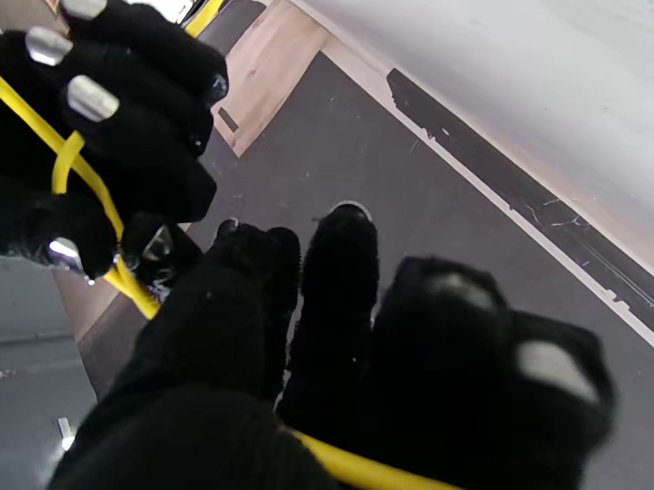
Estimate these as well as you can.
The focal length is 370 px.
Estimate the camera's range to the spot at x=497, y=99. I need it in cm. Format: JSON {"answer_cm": 43.5}
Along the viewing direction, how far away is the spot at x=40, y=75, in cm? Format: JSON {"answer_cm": 13.0}
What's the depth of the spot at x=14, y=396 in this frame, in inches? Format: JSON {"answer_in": 64.4}
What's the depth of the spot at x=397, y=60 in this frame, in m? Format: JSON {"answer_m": 0.596}
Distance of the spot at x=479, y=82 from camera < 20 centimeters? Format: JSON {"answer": false}
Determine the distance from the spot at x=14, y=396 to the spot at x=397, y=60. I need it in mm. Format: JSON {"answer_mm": 2173}
